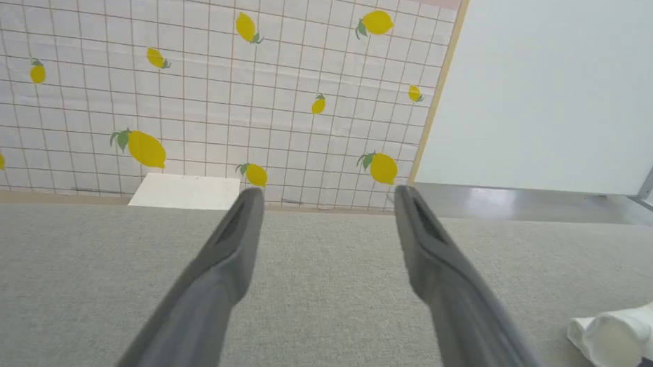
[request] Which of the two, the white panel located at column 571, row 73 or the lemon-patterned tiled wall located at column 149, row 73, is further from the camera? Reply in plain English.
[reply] The white panel.
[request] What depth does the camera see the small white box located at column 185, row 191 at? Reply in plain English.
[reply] It's 780 millimeters away.
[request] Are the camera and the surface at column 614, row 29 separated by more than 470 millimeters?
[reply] Yes
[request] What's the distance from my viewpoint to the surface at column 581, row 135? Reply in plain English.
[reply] I'd estimate 1263 millimeters.
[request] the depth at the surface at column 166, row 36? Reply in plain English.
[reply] 689 millimeters from the camera.
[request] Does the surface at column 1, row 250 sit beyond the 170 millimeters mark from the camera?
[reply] Yes
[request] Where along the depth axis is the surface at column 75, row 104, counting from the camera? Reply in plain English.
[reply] 715 millimeters, roughly.
